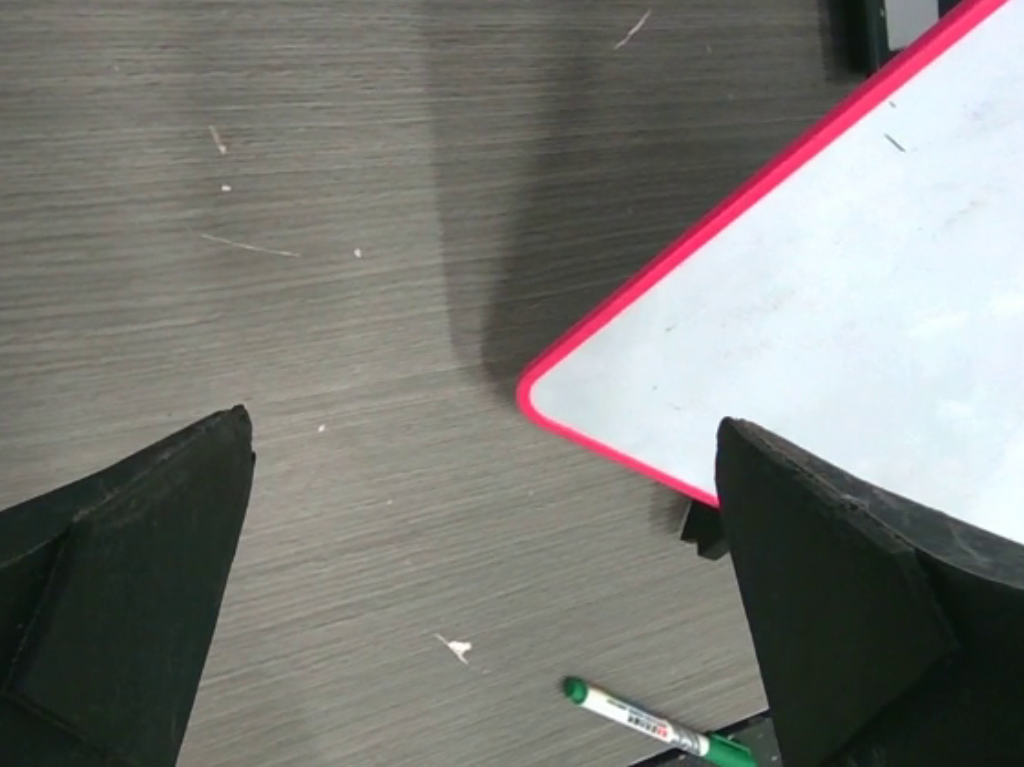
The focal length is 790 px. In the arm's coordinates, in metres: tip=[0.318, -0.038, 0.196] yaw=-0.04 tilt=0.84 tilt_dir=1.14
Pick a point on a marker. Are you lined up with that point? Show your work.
Marker: at (663, 729)
Where the gripper would land if lowered straight down: (307, 330)
Gap right in the image ≈ 0.182 m
Gap up in the image ≈ -0.221 m
Image right, in the arm's axes = (cos(yaw), sin(yaw)) = (cos(-0.04), sin(-0.04)) = (0.999, -0.040)
Image up, in the arm's axes = (-sin(yaw), cos(yaw)) = (0.040, 0.999)
Move = gap right * image right + gap up * image up = 0.182 * (0.999, -0.040) + (-0.221) * (0.040, 0.999) = (0.173, -0.228) m
New position = tip + move = (0.318, -0.038) + (0.173, -0.228) = (0.491, -0.266) m
Distance to move = sqrt(0.173^2 + (-0.228)^2) = 0.286 m
Lined up (within 0.02 m)? 0.286 >= 0.02, so no
